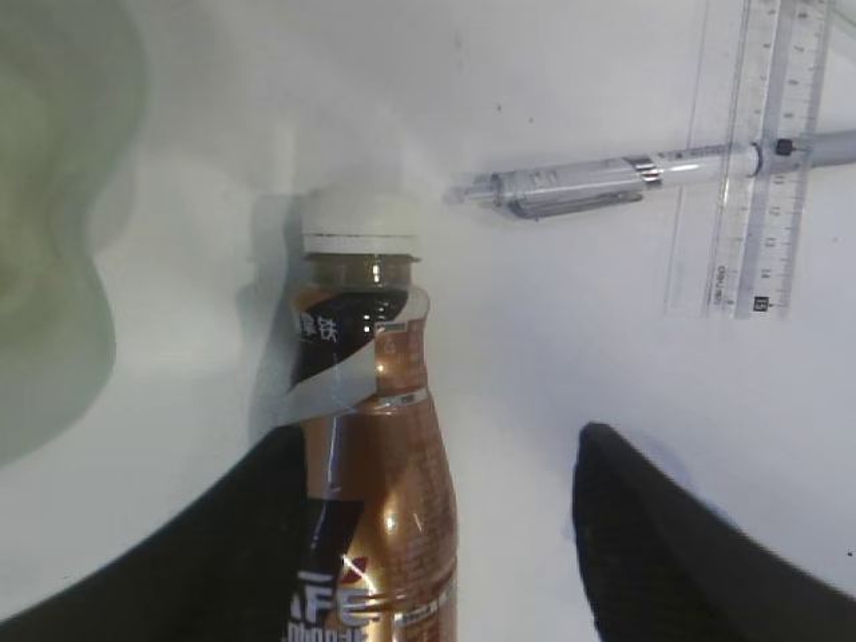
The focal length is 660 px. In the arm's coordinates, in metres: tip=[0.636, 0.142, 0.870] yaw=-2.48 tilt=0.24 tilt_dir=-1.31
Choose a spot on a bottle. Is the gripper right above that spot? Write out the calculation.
Bottle: pixel (379, 555)
Where the gripper would land: (419, 388)
Gap right in the picture ≈ -0.010 m
Gap up in the picture ≈ -0.038 m
Picture right, in the arm's axes = (cos(yaw), sin(yaw)) = (cos(-2.48), sin(-2.48)) = (-0.789, -0.614)
Picture up, in the arm's axes = (-sin(yaw), cos(yaw)) = (0.614, -0.789)
Move = gap right · picture right + gap up · picture up = -0.010 · (-0.789, -0.614) + (-0.038) · (0.614, -0.789) = (-0.015, 0.036) m
Target = tip + move = (0.636, 0.142) + (-0.015, 0.036) = (0.621, 0.178) m
Distance to move = √((-0.015)² + 0.036²) = 0.039 m
Lined up (within 0.02 m)? 0.039 ≥ 0.02, so no
